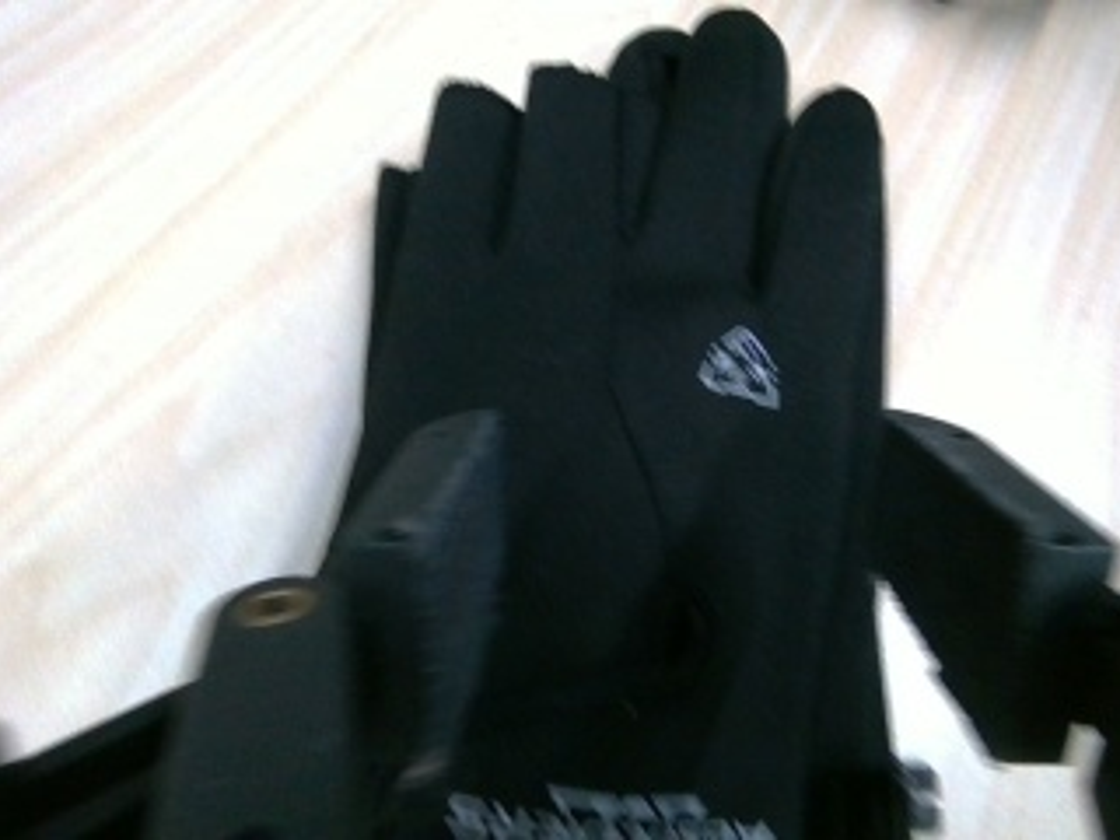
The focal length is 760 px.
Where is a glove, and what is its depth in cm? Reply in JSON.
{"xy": [631, 285], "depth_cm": 14.8}
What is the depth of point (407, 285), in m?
0.152
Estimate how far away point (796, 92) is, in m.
0.204
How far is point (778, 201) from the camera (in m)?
0.162
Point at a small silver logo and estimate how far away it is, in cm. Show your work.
Location: (740, 372)
Endpoints: (713, 343), (777, 408)
Span in the image = sqrt((777 - 713)^2 + (408 - 343)^2) = 91 px
Physical span: about 1.7 cm
Depth = focal length * physical span / span in the image = 760 * 1.7 / 91 = 14.2 cm
